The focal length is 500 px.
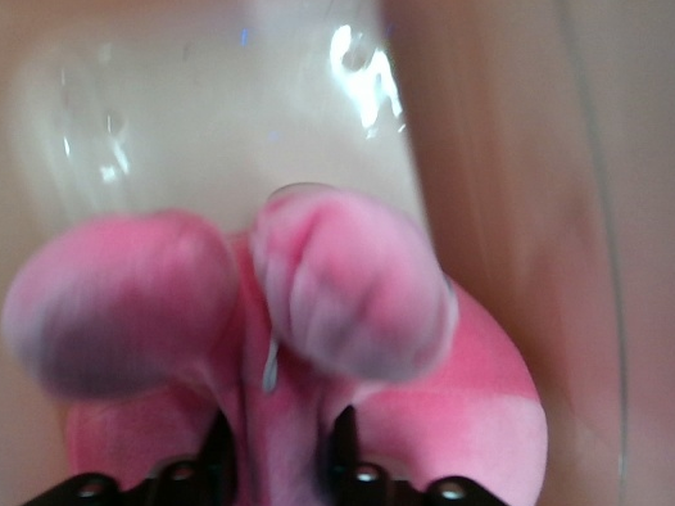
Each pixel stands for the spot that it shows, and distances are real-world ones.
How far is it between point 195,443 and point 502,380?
112 mm

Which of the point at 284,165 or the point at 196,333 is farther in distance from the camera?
the point at 284,165

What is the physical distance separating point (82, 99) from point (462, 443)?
210mm

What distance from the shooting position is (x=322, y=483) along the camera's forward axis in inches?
5.80

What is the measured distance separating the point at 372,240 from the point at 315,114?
8.8cm

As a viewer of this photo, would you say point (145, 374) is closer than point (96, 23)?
Yes

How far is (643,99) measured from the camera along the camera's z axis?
0.744 ft

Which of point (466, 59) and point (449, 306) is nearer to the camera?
point (449, 306)

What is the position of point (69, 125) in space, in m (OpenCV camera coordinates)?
(-0.120, -0.057, 0.219)

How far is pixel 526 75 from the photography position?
22.0 centimetres

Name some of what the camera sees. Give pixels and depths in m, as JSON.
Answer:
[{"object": "toy", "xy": [331, 294], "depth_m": 0.159}, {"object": "box floor", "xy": [205, 114], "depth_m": 0.225}]

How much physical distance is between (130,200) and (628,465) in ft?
0.981

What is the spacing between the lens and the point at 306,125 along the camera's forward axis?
230 millimetres

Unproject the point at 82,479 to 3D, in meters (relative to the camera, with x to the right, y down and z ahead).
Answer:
(-0.057, 0.051, 0.109)

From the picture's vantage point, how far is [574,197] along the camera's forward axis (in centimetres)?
23.6

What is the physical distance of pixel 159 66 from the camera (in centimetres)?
21.7

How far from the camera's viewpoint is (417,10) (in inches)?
8.71

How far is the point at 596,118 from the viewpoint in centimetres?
22.7
